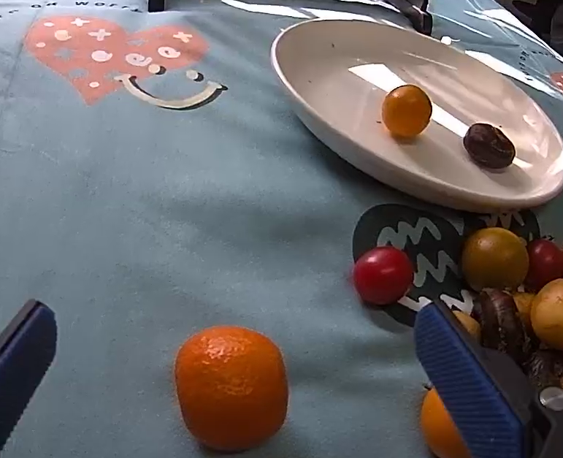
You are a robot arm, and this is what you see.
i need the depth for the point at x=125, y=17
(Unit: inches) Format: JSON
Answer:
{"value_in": 14.5}
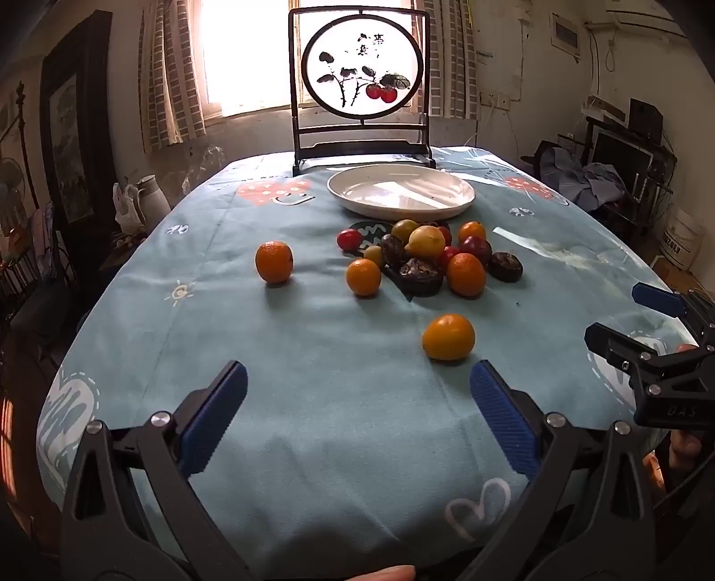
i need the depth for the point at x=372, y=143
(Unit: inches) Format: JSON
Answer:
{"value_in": 25.8}
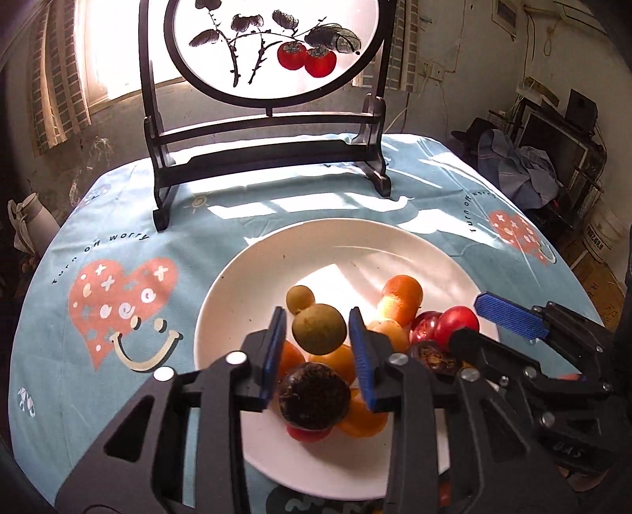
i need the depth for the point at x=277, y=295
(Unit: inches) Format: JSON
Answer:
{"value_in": 8.6}
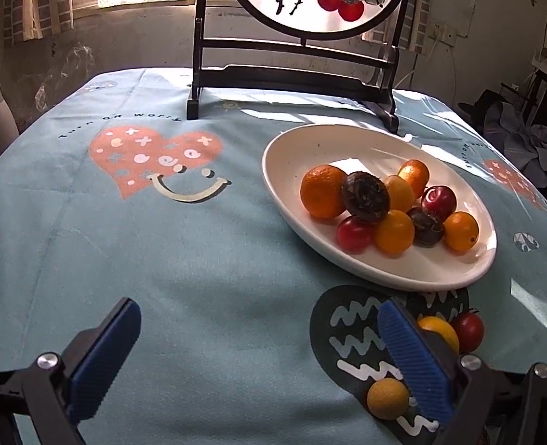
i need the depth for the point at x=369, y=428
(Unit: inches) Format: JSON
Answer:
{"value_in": 5.5}
